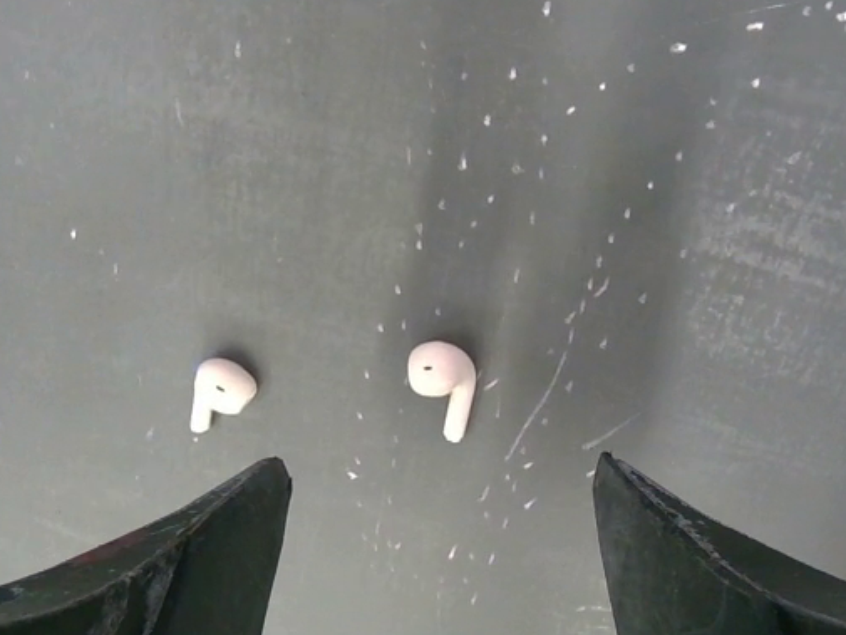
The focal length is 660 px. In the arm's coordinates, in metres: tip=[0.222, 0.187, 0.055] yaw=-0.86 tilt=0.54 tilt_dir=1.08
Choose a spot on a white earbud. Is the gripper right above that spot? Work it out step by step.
White earbud: pixel (441, 369)
Spot straight below the gripper: (472, 403)
Offset right in the picture ≈ -0.007 m
Offset up in the picture ≈ 0.013 m
Picture right, in the arm's axes = (cos(yaw), sin(yaw)) = (cos(-0.86), sin(-0.86)) = (0.652, -0.758)
Picture up, in the arm's axes = (-sin(yaw), cos(yaw)) = (0.758, 0.652)
Move = offset right × picture right + offset up × picture up = -0.007 × (0.652, -0.758) + 0.013 × (0.758, 0.652) = (0.005, 0.014) m
New position = tip + move = (0.222, 0.187) + (0.005, 0.014) = (0.227, 0.201) m
Length of the move = √(0.005² + 0.014²) = 0.015 m
Lined up (within 0.02 m)? 0.015 < 0.02, so yes
